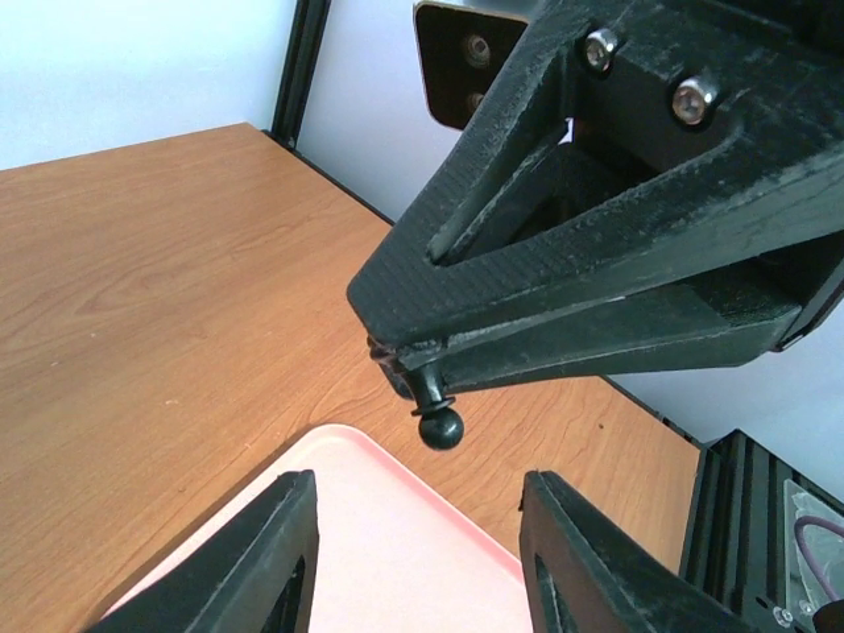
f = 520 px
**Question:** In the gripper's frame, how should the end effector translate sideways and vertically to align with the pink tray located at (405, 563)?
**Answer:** 1.0 centimeters to the left, 23.2 centimeters down

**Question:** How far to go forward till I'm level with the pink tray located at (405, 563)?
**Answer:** 18.0 centimeters

